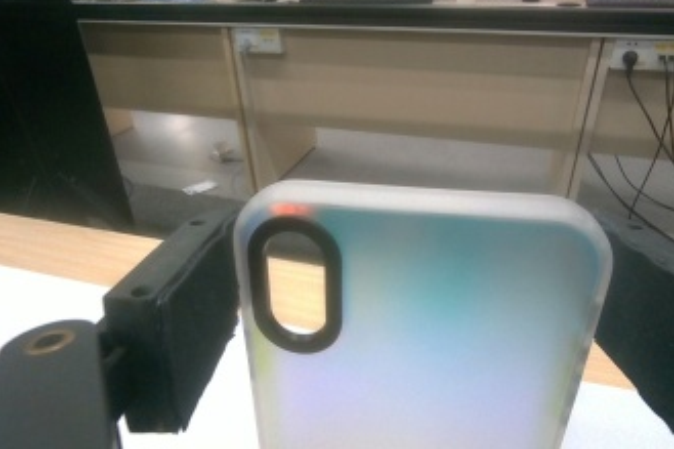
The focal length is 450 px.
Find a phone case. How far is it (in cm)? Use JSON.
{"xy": [441, 361], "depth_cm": 8.7}
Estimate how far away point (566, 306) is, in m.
0.081
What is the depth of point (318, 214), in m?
0.078
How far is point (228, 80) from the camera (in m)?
1.617
